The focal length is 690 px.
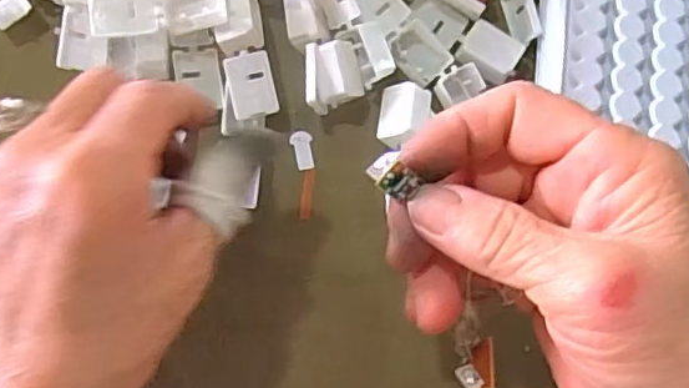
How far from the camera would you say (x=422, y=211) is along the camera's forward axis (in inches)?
8.27

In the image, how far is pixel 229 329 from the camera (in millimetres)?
282

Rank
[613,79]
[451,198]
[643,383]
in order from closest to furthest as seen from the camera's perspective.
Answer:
1. [643,383]
2. [451,198]
3. [613,79]

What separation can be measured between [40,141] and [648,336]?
17.0 centimetres

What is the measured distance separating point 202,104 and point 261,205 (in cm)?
6.4

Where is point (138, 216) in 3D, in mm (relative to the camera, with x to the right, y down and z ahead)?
(-60, 7, 200)

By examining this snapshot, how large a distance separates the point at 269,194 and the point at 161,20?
86 millimetres

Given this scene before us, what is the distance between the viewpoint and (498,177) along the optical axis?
225 millimetres

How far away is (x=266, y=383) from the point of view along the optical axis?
0.917ft

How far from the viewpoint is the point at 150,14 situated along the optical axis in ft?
0.94

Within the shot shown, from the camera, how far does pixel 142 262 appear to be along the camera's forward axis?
203 millimetres

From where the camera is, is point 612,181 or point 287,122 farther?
point 287,122

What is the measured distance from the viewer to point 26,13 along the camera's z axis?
0.30m

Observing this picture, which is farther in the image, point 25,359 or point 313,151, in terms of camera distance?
point 313,151

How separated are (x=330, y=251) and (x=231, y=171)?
0.08m

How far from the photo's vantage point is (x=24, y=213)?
0.19m

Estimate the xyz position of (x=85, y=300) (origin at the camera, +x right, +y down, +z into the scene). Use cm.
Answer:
(-7.2, 3.0, 19.0)

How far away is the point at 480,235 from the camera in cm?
19.7

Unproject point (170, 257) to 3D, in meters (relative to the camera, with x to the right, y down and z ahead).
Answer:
(-0.054, 0.020, 0.212)

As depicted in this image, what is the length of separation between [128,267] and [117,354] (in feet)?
0.09

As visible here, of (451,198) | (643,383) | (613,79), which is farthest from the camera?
(613,79)

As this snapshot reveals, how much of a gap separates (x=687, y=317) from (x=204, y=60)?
8.23 inches

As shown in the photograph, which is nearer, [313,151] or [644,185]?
[644,185]
